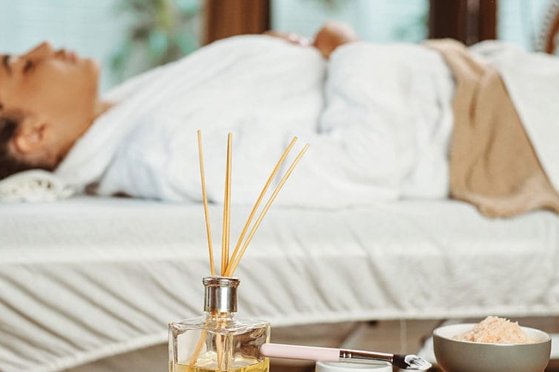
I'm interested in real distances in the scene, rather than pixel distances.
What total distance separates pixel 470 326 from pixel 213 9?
3179 mm

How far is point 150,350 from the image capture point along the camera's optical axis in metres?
1.80

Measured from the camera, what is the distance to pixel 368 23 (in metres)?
4.53

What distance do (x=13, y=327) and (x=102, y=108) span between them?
0.70 meters

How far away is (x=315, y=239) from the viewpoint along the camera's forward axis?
176 cm

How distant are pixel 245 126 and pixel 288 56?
0.37 metres

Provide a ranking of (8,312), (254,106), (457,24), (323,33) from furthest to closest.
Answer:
(457,24), (323,33), (254,106), (8,312)

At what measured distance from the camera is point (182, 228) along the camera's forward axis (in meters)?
1.72

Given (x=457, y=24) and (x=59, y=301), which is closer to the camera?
(x=59, y=301)

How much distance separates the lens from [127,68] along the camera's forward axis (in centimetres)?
427

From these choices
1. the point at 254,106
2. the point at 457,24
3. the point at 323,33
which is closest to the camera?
the point at 254,106

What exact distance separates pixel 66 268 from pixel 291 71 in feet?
2.59

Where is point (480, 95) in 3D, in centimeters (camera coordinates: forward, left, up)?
(208, -43, 19)

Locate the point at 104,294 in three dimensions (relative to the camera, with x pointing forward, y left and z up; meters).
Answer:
(1.68, 0.31, -0.19)

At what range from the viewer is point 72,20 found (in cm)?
420

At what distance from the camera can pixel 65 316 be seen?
168 centimetres

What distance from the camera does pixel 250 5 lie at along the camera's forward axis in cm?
420

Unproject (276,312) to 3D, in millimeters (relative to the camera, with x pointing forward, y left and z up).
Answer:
(1770, 6, -232)

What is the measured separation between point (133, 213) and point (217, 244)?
160mm

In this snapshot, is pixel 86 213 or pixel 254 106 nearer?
pixel 86 213

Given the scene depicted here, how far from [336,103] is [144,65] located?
7.88ft

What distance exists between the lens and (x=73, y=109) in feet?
6.72

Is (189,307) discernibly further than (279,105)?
No
